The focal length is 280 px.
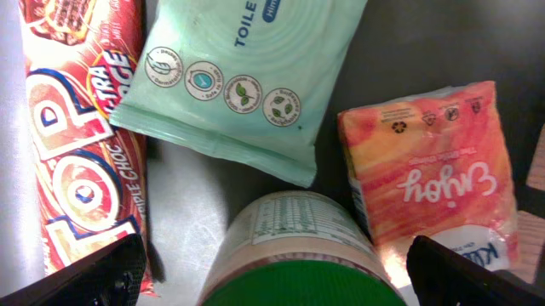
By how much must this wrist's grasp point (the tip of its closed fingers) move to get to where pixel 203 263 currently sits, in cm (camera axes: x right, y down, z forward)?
(-3.5, 2.1, 4.3)

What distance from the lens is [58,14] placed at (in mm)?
103

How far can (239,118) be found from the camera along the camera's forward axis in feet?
0.35

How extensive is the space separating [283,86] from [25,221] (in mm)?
139

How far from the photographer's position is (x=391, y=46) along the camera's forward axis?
114mm

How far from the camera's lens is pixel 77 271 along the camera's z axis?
0.07 m

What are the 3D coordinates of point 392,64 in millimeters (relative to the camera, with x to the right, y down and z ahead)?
(49, -37, 115)

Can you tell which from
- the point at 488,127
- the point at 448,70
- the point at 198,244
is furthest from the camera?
the point at 198,244

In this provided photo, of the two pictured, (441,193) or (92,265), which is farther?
(441,193)

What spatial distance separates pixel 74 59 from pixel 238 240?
0.306 feet

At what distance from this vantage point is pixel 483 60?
0.11m

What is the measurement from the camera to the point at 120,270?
0.08 metres

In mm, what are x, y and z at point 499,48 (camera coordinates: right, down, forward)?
(91, -43, 111)

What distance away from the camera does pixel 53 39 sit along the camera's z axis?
4.10 inches

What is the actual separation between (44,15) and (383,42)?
13.2 centimetres

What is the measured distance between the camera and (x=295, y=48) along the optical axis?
99 mm

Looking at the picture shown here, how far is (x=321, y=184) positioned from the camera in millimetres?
126

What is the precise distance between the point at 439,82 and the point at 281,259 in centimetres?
9.9

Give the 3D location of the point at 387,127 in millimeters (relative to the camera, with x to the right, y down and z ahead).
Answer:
(40, -9, 97)

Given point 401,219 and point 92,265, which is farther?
point 401,219

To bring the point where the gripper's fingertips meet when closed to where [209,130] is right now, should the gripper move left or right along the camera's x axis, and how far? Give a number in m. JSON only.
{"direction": "left", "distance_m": 0.025}

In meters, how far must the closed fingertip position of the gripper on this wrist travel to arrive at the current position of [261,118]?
0.05

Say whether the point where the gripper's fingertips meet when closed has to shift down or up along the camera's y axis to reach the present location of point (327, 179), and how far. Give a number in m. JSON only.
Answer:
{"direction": "up", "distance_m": 0.022}

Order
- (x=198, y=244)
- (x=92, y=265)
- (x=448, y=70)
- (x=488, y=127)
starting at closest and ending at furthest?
(x=92, y=265), (x=488, y=127), (x=448, y=70), (x=198, y=244)

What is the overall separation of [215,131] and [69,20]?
0.227 feet

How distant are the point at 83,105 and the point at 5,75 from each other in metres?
0.04

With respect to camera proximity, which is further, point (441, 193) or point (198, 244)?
point (198, 244)
